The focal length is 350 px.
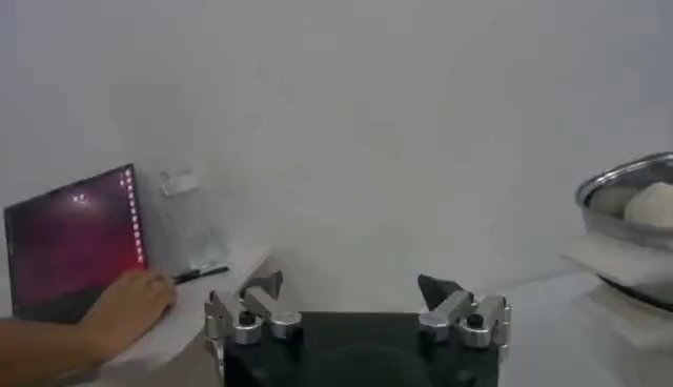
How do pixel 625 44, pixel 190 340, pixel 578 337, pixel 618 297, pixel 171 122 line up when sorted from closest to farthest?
1. pixel 618 297
2. pixel 190 340
3. pixel 578 337
4. pixel 625 44
5. pixel 171 122

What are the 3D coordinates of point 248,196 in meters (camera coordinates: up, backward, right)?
(-0.004, -0.707, -0.174)

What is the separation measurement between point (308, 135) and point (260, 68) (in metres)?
0.154

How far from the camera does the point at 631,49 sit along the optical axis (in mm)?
544

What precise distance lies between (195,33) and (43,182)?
0.510 meters

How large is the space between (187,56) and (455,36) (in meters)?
0.499

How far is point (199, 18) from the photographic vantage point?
0.653 metres

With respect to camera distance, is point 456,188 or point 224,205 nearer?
point 456,188

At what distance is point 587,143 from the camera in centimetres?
58.6

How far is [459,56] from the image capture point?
1.939 feet

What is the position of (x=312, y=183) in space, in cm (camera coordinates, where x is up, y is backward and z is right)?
(2.1, -68.0, -4.2)

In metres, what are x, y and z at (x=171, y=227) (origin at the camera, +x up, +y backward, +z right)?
(-0.072, -0.746, -0.350)

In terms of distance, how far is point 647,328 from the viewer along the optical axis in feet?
0.942

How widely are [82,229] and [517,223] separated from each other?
90.6 cm

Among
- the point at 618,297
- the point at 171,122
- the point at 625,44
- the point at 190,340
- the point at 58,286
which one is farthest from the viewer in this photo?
the point at 58,286

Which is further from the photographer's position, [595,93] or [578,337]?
[595,93]

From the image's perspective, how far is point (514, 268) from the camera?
652 millimetres

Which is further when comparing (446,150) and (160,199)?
(160,199)

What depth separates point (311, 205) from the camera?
69.0cm

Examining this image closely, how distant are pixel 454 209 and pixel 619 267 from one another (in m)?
0.370

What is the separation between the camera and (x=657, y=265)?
26.5 cm

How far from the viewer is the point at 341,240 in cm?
69.6

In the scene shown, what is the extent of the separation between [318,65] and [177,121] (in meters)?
0.310
